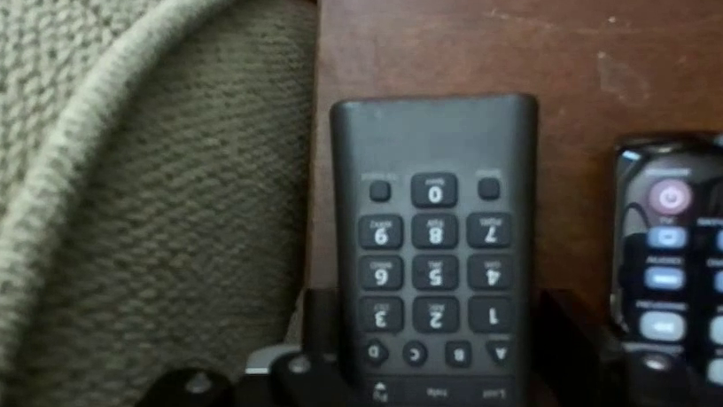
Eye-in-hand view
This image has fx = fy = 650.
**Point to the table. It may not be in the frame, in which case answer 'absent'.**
(460, 34)

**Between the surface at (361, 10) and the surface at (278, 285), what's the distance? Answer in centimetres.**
approx. 8.1 cm

